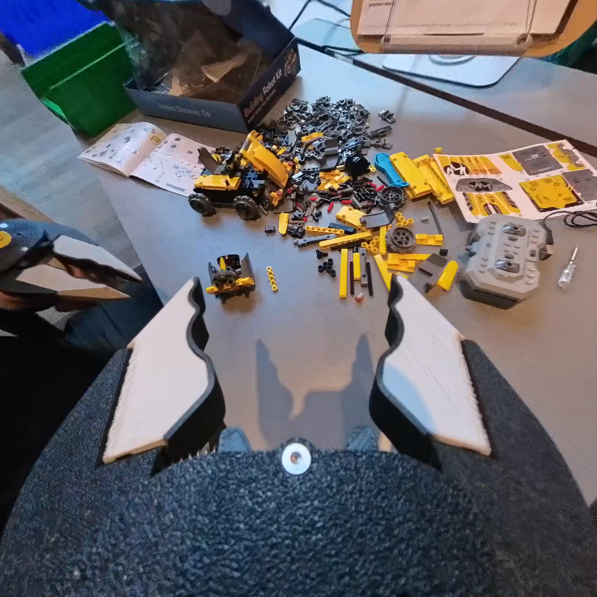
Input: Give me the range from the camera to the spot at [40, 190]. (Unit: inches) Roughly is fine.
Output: about 74 inches
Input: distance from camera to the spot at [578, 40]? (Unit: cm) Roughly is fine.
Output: about 120 centimetres
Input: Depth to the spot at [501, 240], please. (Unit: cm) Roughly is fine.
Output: about 27 centimetres
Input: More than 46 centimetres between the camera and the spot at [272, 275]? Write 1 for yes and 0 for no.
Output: 0
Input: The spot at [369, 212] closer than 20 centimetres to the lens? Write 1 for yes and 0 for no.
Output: 0
